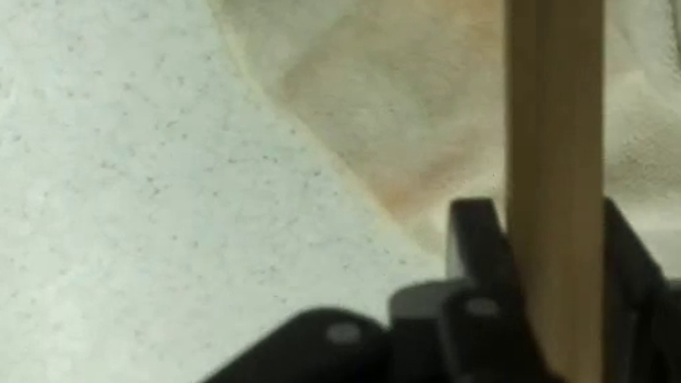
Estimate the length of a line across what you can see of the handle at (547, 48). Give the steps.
True span ≈ 1.4 cm
Opposite edges: (505, 48), (603, 48)
Span in the image = 603 − 505 = 98 px
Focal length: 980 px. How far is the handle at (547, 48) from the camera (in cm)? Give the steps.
Distance from the camera = focal length × true span / span in the image = 980 × 1.4 / 98 = 14.0 cm
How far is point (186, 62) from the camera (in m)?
0.299
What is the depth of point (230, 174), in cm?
32.5
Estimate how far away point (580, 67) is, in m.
0.139
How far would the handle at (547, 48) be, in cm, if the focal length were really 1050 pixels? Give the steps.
Distance from the camera = focal length × true span / span in the image = 1050 × 1.4 / 98 = 15.0 cm
